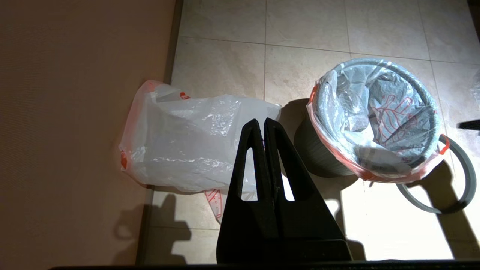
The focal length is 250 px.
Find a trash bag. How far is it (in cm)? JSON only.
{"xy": [372, 109], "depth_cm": 60.5}
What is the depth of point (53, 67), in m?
0.26
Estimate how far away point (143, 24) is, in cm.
52.8
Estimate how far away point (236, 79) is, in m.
0.84
